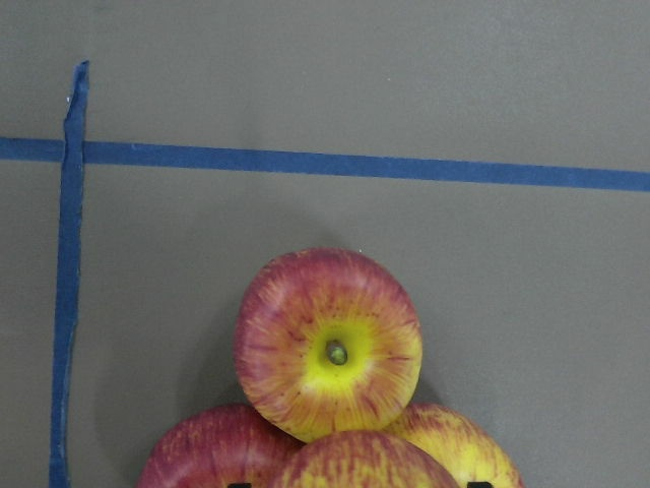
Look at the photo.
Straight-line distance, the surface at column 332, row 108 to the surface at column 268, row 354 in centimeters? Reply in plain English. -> The distance from the surface at column 332, row 108 to the surface at column 268, row 354 is 11.4cm.
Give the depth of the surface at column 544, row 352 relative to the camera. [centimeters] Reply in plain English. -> The camera sees the surface at column 544, row 352 at a depth of 21.5cm.
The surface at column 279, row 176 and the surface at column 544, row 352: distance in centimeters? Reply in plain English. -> Measured in 3D, the distance from the surface at column 279, row 176 to the surface at column 544, row 352 is 14.4cm.
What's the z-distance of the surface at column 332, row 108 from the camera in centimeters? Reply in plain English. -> In this image, the depth of the surface at column 332, row 108 is roughly 20.7cm.
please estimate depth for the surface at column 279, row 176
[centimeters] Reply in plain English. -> From the viewpoint of this photo, the surface at column 279, row 176 is 20.5cm away.
